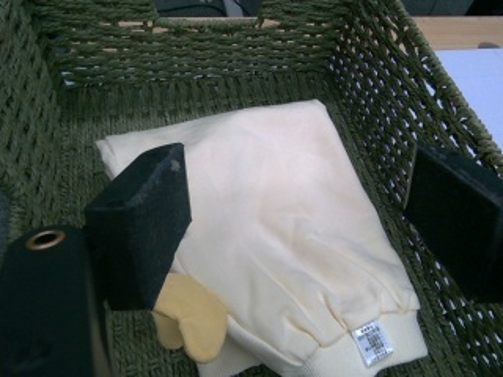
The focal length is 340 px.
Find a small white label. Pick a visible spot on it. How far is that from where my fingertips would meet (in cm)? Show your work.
Where the fingertips would meet: pixel (296, 174), depth: about 10.8 cm
Small white label: pixel (373, 343), depth: about 19.6 cm
Forward = object depth - fingertip depth = 19.6 - 10.8 = 8.8 cm
Right of the fingertips: about 4.8 cm
Down from the fingertips: about 9.4 cm
Total distance = sqrt(forward^2 + right^2 + down^2) = sqrt(8.8^2 + 4.8^2 + 9.4^2) = 13.7 cm
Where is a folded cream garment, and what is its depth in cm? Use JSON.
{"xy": [294, 228], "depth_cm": 22.8}
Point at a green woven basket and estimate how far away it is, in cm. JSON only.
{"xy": [19, 118], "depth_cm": 18.8}
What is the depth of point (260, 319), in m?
0.179
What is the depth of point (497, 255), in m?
0.077
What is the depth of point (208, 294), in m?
0.175
